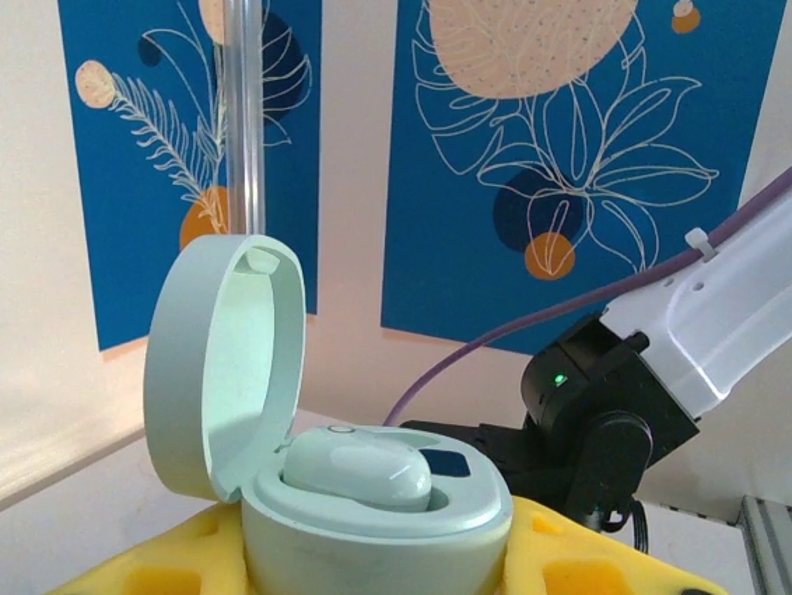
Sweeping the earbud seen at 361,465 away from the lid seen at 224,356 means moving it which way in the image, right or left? right
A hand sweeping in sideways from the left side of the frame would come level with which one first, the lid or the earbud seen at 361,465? the lid
